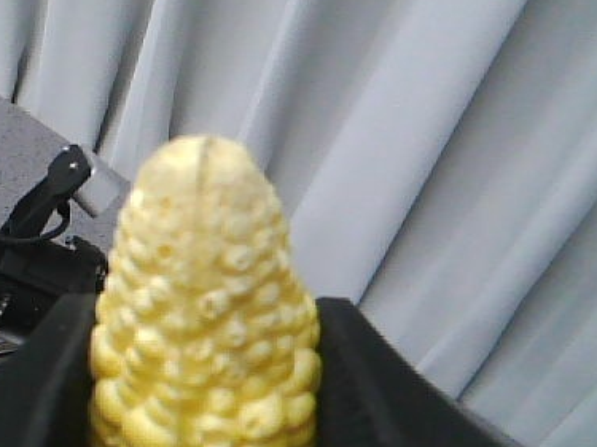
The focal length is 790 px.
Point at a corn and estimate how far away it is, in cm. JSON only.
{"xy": [206, 366], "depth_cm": 9.8}
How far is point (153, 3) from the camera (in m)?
0.792
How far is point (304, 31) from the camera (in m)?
0.672
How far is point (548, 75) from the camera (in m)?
0.607
